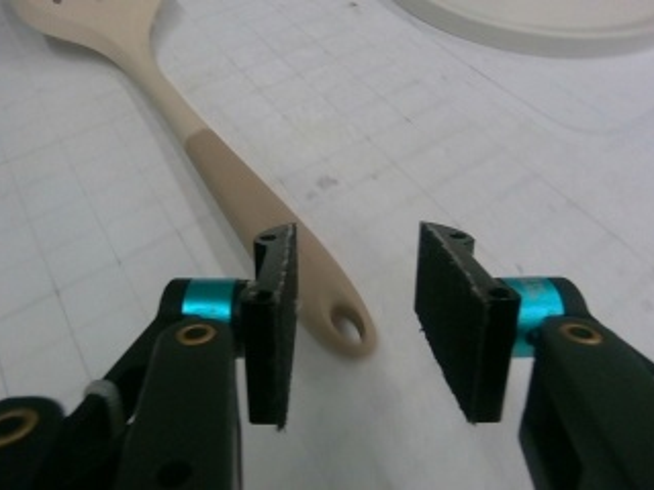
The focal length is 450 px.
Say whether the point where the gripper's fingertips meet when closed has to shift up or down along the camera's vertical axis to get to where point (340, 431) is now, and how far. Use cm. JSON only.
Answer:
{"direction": "down", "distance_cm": 5.0}

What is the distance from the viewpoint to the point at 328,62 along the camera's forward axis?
0.237 metres

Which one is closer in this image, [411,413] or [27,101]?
[411,413]

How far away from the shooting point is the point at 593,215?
7.18 inches

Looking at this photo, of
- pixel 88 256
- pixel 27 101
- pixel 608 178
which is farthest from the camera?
pixel 27 101

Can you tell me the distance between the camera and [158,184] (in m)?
0.187

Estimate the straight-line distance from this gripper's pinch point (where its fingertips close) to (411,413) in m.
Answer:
0.056

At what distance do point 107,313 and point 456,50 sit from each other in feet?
0.716

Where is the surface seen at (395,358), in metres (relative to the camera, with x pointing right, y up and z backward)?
(0.022, -0.037, -0.147)

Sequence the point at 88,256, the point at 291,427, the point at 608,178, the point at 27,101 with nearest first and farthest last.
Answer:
the point at 291,427, the point at 88,256, the point at 608,178, the point at 27,101

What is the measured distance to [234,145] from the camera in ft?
0.657

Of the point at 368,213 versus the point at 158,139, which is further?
the point at 158,139

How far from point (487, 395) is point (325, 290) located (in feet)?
0.277

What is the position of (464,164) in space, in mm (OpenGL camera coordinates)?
(60, 35, -197)

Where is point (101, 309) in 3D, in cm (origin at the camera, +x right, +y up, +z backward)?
(-8.0, -2.3, -15.4)

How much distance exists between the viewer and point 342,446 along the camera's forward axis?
0.132 metres

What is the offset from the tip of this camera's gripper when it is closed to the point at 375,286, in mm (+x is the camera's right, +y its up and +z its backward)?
(12, -9, -49)

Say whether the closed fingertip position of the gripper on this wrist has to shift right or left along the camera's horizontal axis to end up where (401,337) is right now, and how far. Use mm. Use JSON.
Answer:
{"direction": "right", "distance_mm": 20}

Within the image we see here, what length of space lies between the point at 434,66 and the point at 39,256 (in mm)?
207

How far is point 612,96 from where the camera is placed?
0.738ft

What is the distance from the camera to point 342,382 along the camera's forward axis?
0.142 metres

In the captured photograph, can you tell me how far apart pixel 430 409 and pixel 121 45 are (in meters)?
0.232

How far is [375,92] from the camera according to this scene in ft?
0.732

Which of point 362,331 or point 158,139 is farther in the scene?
point 158,139

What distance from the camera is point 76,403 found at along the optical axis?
13.4 cm

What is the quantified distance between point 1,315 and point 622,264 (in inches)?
8.95

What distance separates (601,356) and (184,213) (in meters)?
0.153
